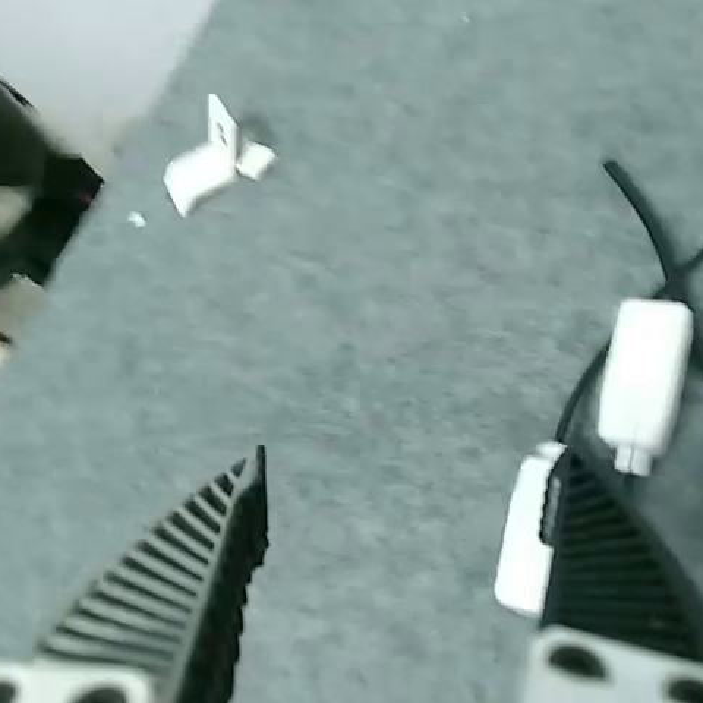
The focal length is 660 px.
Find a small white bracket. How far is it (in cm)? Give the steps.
Pixel: (217, 157)
Endpoints: (171, 201), (241, 129)
Apparent span = √((241 - 171)² + (201 - 129)²) = 100 px
Physical span ≈ 5.8 cm
Distance from the camera = focal length · physical span / apparent span = 660 · 5.8 / 100 = 38.3 cm
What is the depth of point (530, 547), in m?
0.21
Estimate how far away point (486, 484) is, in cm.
25.1
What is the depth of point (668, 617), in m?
0.08
